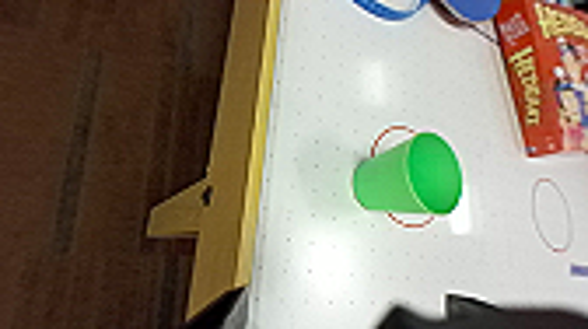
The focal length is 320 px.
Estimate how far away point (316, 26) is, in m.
0.377
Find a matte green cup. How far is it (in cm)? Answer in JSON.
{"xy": [407, 180], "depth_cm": 27.6}
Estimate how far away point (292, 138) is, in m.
0.328
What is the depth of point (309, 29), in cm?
37.1
